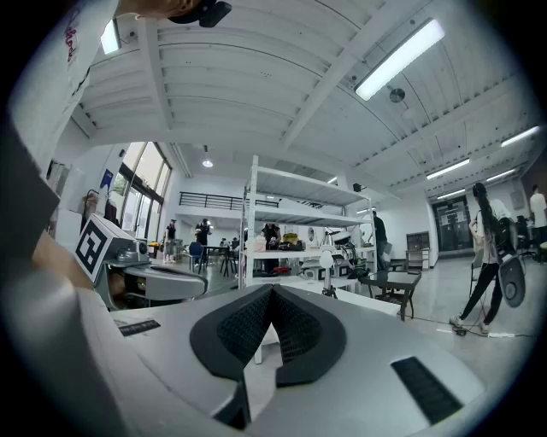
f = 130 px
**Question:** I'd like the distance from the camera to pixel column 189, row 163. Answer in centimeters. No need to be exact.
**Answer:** 546 cm.

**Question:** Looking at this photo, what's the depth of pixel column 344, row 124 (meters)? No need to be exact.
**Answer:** 1.57 m.

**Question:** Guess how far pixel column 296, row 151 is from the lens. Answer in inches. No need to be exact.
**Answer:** 83 in.

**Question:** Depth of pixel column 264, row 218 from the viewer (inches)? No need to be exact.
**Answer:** 63 in.

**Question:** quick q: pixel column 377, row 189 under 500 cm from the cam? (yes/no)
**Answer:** Yes.

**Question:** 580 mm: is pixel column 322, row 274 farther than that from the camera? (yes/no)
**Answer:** Yes.

